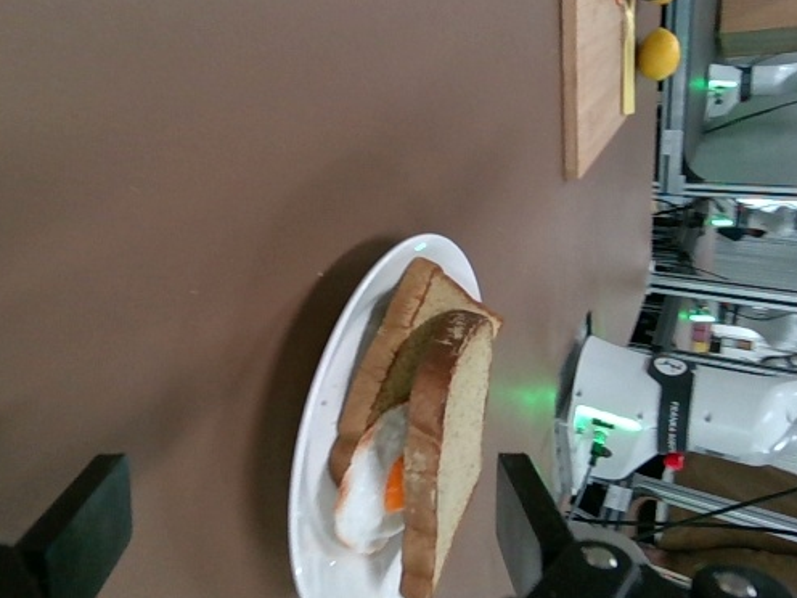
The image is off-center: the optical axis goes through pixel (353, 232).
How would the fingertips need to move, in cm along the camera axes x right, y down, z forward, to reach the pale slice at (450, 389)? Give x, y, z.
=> (5.8, 1.6, 14.3)
